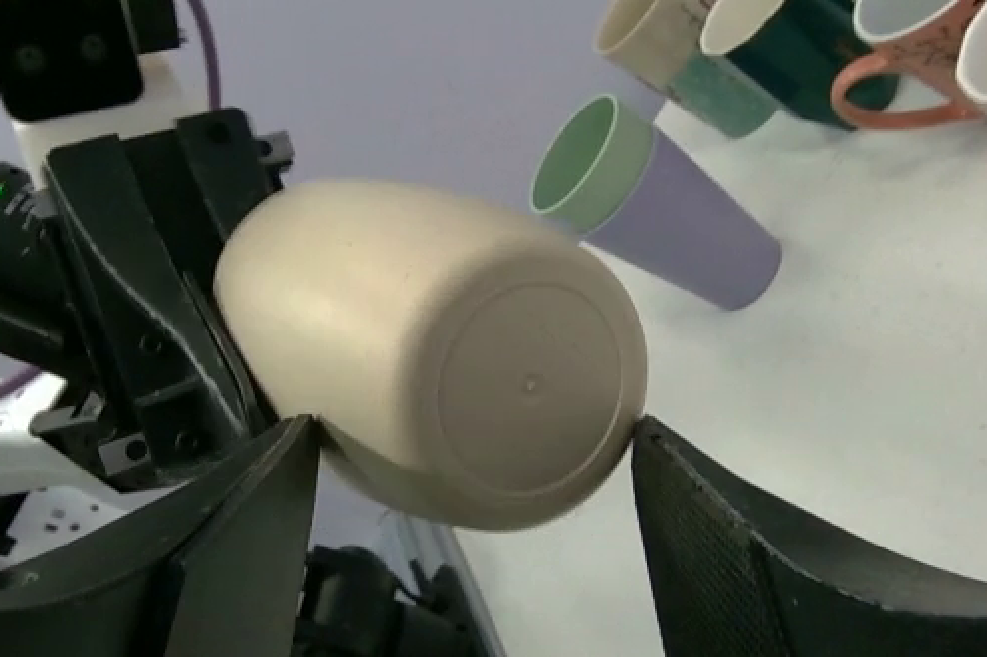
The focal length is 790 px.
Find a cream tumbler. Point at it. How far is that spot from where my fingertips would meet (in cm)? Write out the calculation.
Where the fingertips would meet: at (472, 417), depth ~ 14.9 cm
Cream tumbler: at (460, 349), depth ~ 12.7 cm
Forward = object depth - fingertip depth = 12.7 - 14.9 = -2.2 cm
Right of the fingertips ~ -0.2 cm
Down from the fingertips ~ -1.4 cm
Distance = sqrt(forward**2 + right**2 + down**2) = sqrt((-2.2)**2 + (-0.2)**2 + (-1.4)**2) = 2.6 cm
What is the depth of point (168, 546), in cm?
8.4
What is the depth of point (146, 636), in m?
0.07
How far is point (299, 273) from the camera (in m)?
0.16
